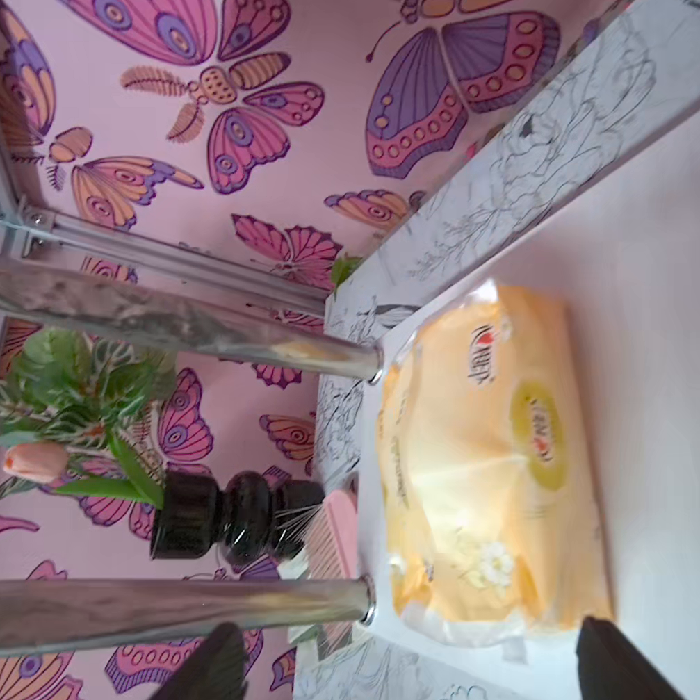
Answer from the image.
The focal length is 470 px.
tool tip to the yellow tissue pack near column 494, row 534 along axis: 2.8 in.
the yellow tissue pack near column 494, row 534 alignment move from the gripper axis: Right: 1.2 in and down: 1.5 in.
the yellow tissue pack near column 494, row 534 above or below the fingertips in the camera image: Above.
